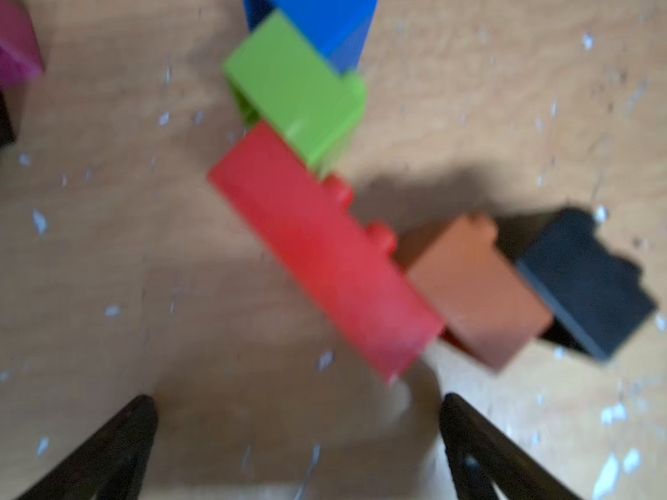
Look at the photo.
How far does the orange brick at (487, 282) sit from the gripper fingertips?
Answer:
Approximately 0.068 meters.
